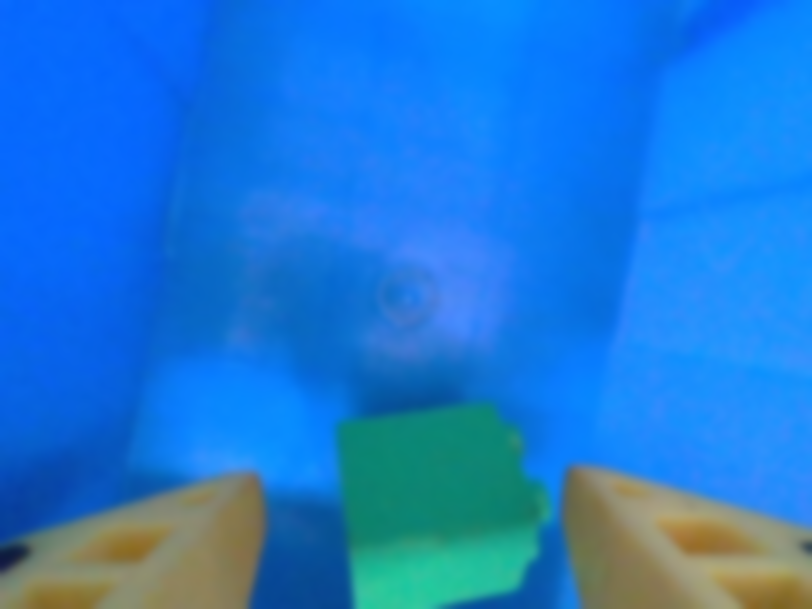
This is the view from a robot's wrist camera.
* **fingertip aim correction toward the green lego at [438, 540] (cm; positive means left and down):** -0.5, 0.8
